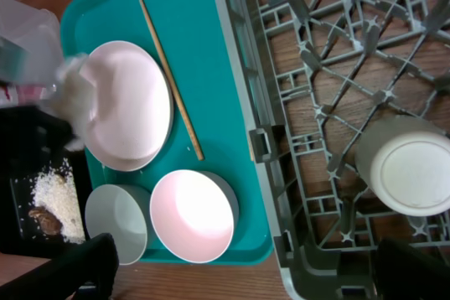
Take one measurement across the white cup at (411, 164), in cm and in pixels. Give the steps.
Physical size ≈ 5.7 cm
Edge pixels: (380, 199), (442, 132)
Apparent size = √((442 - 380)² + (199 - 132)²) = 91 px
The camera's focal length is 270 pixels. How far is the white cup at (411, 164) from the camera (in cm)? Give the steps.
Distance = focal length · physical size / apparent size = 270 · 5.7 / 91 = 16.9 cm
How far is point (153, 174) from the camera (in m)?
0.405
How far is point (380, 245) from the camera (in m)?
0.093
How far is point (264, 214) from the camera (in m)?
0.343
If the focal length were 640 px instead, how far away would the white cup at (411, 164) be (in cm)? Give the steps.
Distance = focal length · physical size / apparent size = 640 · 5.7 / 91 = 40.1 cm
